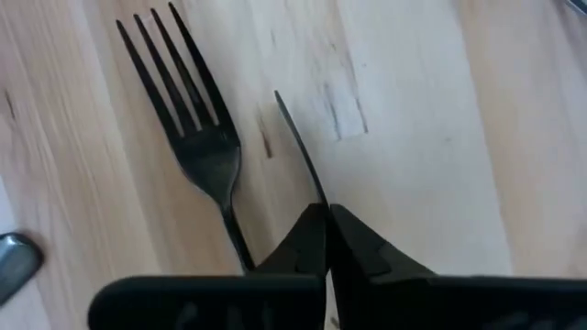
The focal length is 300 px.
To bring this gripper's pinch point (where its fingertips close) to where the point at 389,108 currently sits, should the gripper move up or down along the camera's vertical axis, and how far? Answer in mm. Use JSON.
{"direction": "up", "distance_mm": 39}

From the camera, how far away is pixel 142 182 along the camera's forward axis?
0.10 m

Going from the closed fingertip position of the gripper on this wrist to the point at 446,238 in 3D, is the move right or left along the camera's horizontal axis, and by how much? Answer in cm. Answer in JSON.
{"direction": "right", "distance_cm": 4.6}

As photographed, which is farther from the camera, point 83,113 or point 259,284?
point 83,113

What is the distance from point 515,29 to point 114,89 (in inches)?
5.74

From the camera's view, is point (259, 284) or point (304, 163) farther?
point (304, 163)

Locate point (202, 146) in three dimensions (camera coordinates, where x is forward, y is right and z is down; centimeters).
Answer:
(10.3, -3.3, -0.7)

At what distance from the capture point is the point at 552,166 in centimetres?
11.2

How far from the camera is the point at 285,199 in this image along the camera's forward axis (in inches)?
4.20

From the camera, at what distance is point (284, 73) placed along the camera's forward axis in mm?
104

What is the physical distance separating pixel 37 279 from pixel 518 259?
17.6 cm

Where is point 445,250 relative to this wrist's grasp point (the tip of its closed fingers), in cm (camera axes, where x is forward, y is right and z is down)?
(0.2, 4.5, 1.3)

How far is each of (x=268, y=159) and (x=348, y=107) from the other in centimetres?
3.4

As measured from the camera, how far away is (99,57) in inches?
3.92

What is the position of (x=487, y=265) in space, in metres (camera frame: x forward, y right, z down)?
(0.112, 0.073, 0.038)

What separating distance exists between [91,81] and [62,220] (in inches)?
1.93

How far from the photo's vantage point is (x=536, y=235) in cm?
11.2

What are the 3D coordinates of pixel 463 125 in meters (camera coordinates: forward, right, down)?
(0.109, 0.062, -0.015)

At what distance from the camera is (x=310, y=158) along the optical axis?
0.350 feet

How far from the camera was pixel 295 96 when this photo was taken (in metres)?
0.10

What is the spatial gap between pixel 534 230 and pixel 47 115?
181mm

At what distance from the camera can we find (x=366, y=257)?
2.63 inches

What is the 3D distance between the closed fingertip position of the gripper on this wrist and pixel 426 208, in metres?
0.04

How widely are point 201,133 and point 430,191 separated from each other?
8.6cm

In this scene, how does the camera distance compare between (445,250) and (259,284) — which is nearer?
(259,284)
